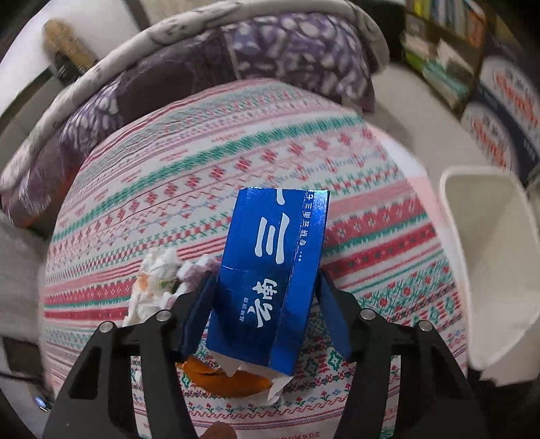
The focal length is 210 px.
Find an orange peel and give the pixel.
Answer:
(222, 378)

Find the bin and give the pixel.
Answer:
(489, 270)

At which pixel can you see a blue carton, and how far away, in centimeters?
[270, 270], 10.8 centimeters

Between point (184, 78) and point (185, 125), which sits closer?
point (185, 125)

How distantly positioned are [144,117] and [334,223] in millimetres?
380

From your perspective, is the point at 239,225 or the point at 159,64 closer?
the point at 239,225

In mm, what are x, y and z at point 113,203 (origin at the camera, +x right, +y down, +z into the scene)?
(-205, -28, 225)

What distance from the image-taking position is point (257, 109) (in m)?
0.241

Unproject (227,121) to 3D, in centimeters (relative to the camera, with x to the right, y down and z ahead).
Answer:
(-4.8, -13.0, 23.8)

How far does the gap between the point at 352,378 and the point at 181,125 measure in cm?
34.2

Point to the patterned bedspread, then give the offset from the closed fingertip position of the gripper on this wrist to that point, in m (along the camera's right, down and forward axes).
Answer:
[202, 176], offset (-0.066, -0.085, 0.076)

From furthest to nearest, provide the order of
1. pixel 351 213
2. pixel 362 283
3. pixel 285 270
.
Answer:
pixel 351 213
pixel 362 283
pixel 285 270

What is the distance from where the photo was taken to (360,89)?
30.4 centimetres

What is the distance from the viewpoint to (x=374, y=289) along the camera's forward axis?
0.134 meters

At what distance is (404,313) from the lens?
0.120 m

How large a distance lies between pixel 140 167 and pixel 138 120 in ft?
0.553

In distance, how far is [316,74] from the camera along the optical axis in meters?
0.298

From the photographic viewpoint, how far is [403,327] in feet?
0.220

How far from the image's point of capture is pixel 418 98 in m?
0.558

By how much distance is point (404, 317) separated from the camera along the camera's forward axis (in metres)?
0.119

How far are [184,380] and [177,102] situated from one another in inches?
15.60
